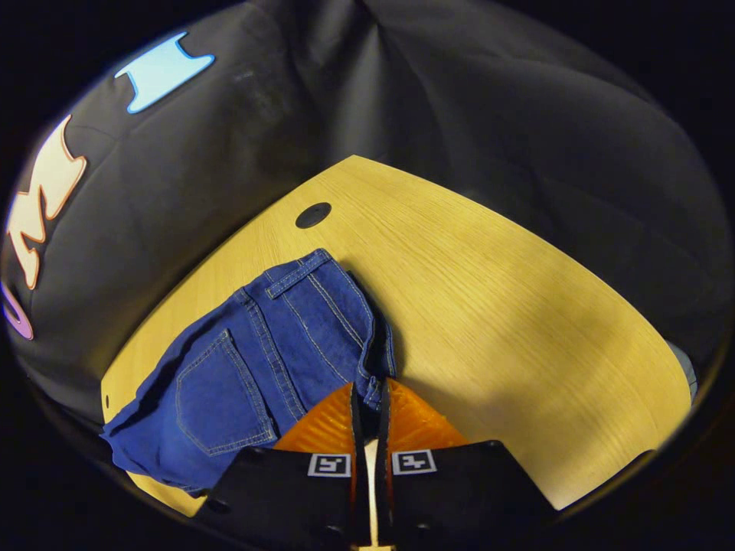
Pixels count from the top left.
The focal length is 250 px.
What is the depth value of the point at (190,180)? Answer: 27.6 cm.
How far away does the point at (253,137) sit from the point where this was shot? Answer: 29.0 cm.
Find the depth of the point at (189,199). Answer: 30.0 cm.
